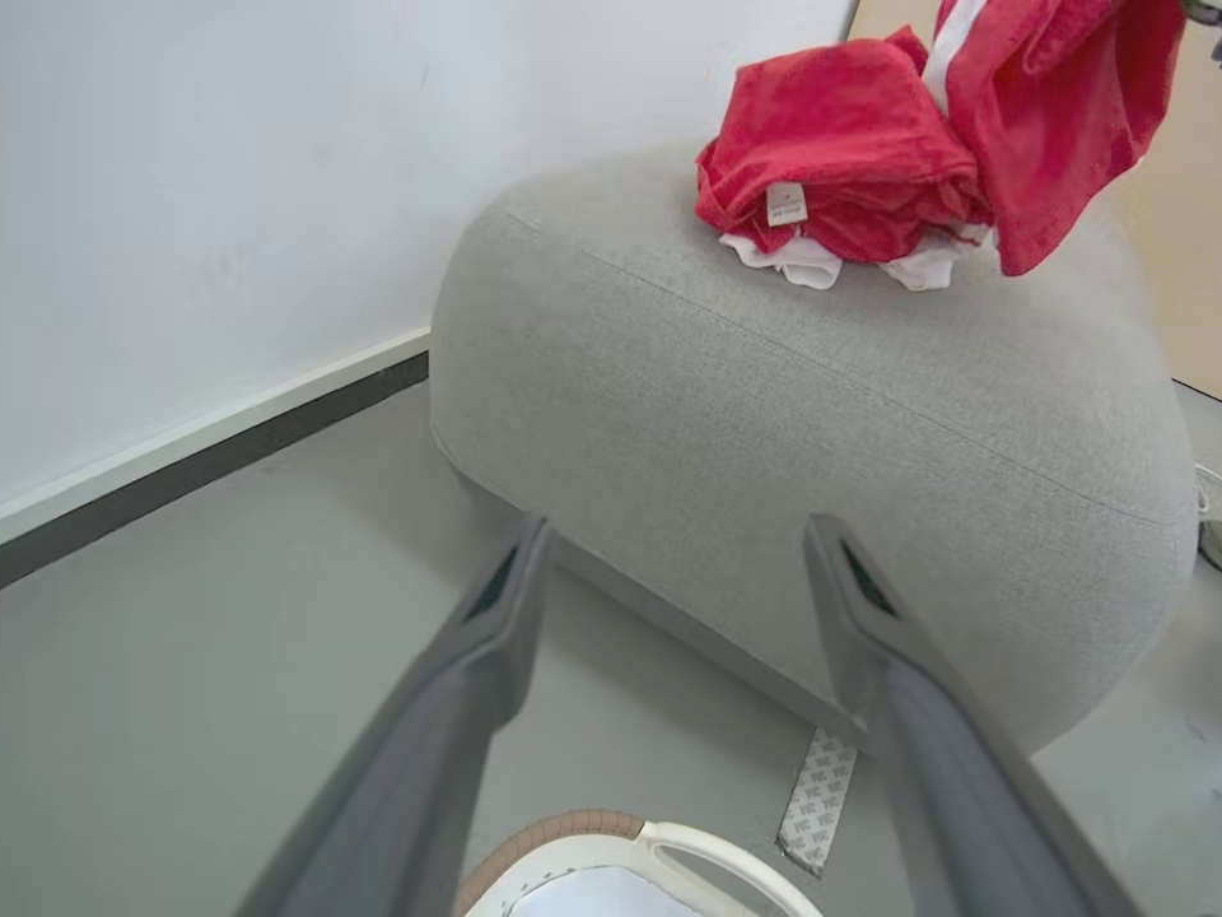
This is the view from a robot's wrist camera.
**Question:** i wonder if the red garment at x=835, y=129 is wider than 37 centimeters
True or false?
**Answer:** False.

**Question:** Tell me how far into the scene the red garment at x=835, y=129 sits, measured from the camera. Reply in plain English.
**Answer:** Looking through the camera, the red garment at x=835, y=129 is about 37.2 centimeters away.

